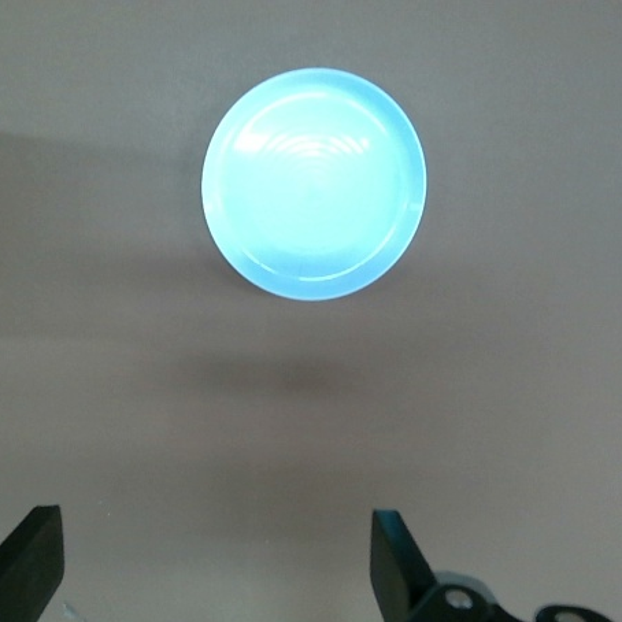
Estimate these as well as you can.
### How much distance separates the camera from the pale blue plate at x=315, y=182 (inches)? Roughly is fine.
Around 18in.

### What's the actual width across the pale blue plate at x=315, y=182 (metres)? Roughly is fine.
I'd estimate 0.19m.

